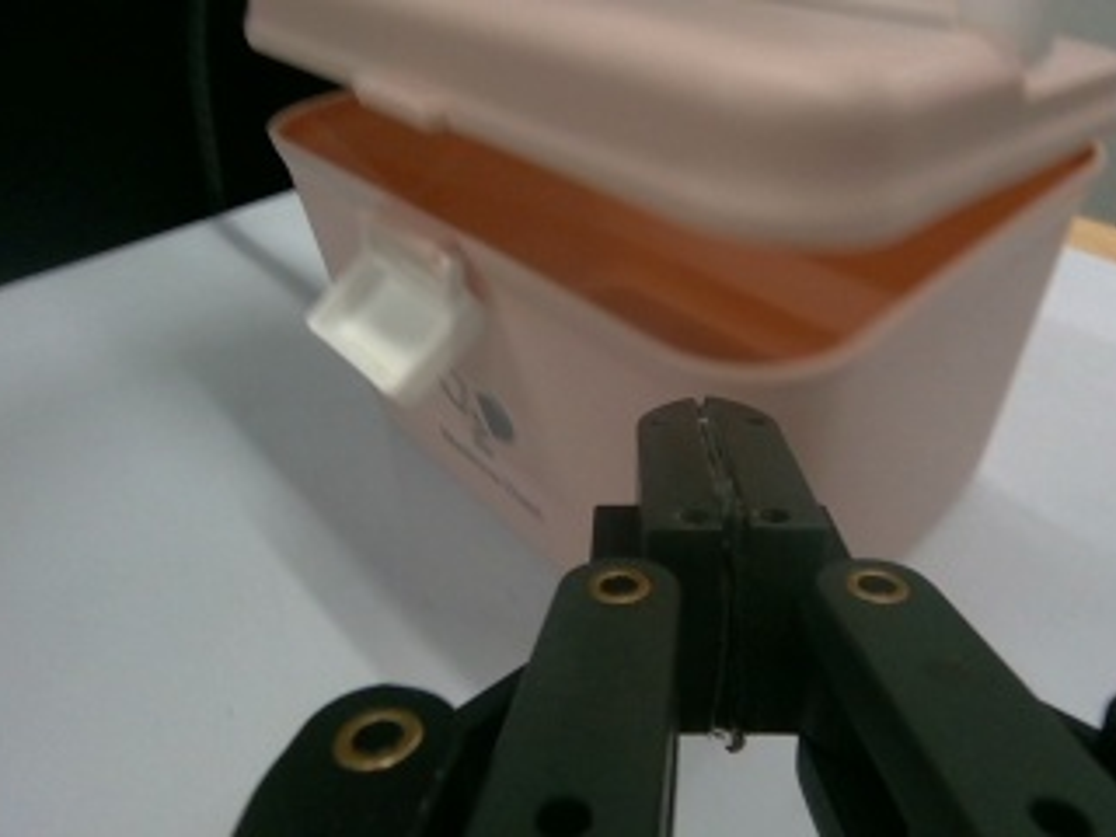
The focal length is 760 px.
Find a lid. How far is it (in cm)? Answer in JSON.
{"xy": [800, 127], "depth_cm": 11.5}
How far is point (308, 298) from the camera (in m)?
0.405
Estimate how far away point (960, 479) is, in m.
0.258
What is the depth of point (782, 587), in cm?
7.7
